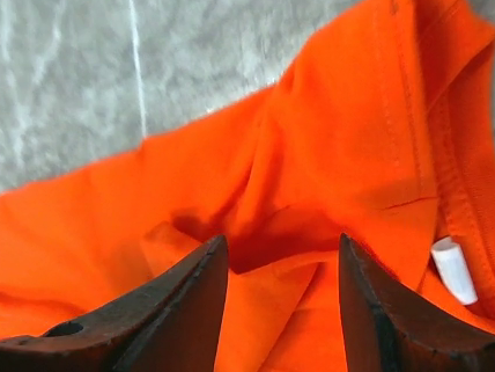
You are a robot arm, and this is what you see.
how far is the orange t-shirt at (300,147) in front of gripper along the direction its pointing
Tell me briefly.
50 mm along the approach axis.
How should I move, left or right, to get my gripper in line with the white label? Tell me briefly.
Easy: right.
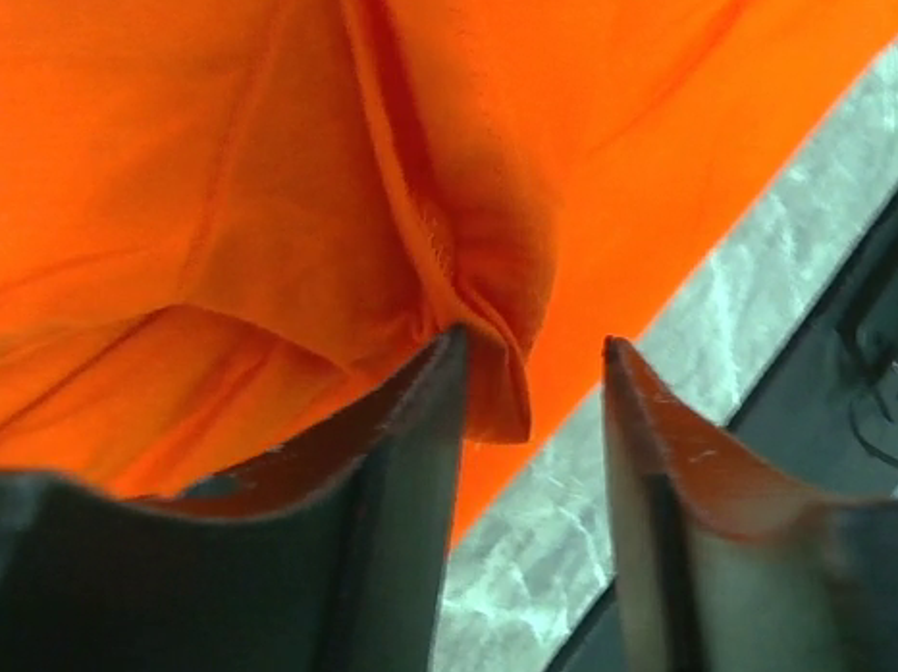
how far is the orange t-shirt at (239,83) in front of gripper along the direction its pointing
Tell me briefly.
25 mm along the approach axis.
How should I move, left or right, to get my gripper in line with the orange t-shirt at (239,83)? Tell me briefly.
Easy: left.
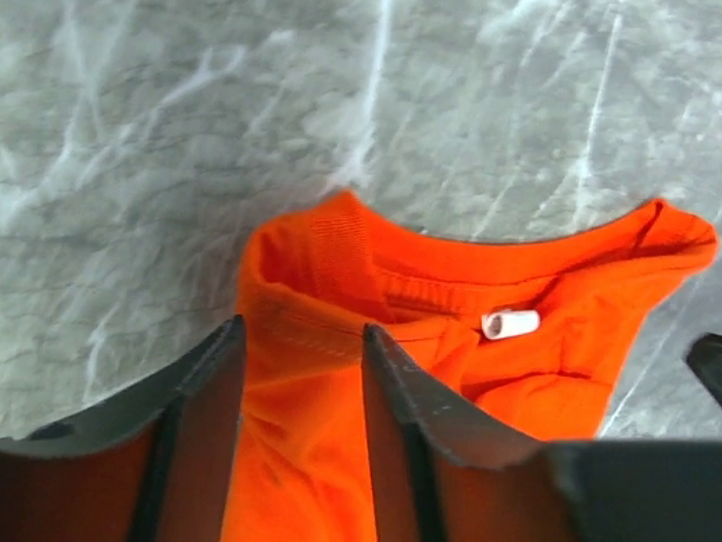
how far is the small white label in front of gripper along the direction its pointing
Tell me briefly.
41 mm along the approach axis.
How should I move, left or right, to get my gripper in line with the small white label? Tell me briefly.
Easy: right.
